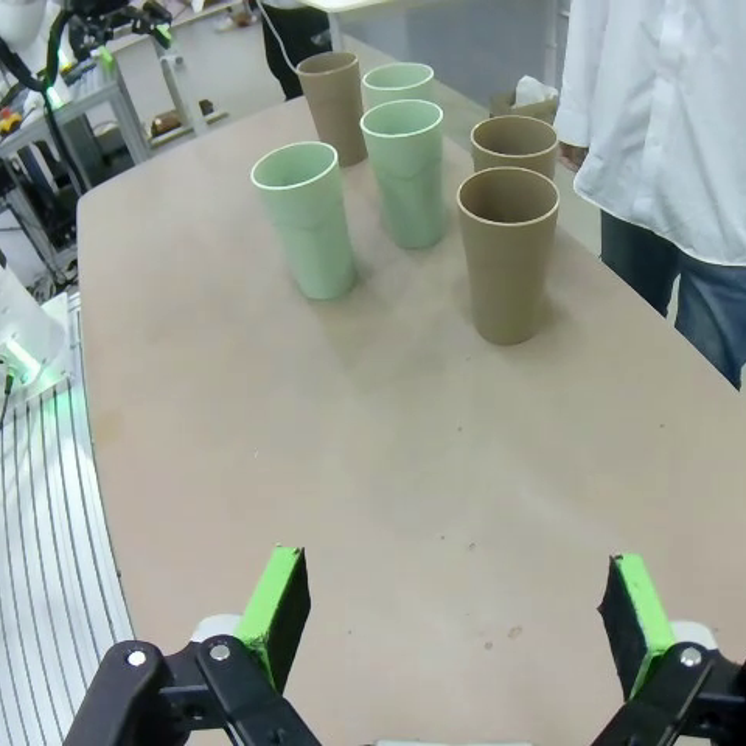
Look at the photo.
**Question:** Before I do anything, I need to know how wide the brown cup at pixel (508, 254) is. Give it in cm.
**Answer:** The real width of the brown cup at pixel (508, 254) is roughly 7.3 centimetres.

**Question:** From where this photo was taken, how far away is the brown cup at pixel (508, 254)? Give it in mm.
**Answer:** The brown cup at pixel (508, 254) appears at a camera distance of 448 millimetres.

